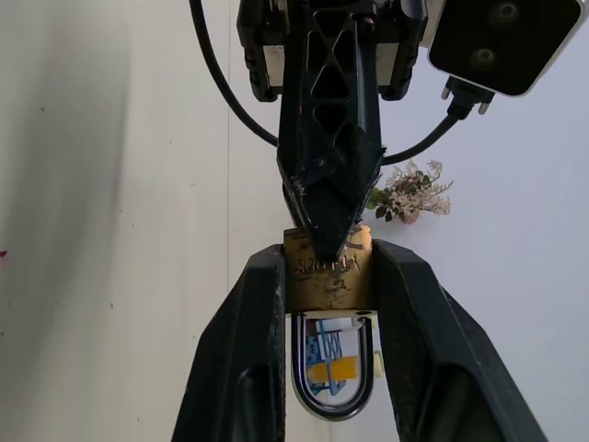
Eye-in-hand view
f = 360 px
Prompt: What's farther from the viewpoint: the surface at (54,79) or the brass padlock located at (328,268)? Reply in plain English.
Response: Between the brass padlock located at (328,268) and the surface at (54,79), the one that lies farther from the camera is the surface at (54,79).

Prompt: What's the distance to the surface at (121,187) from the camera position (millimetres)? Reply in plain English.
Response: The camera sees the surface at (121,187) at a depth of 250 mm.

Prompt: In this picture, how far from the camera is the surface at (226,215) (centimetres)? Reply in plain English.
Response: The distance from the camera to the surface at (226,215) is 40.2 cm.

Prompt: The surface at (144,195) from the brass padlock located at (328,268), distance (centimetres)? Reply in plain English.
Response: The distance separating the surface at (144,195) and the brass padlock located at (328,268) is roughly 22.0 cm.

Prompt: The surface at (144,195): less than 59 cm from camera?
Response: Yes.

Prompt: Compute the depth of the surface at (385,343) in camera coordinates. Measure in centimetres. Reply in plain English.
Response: The surface at (385,343) is at a depth of 8.3 cm.

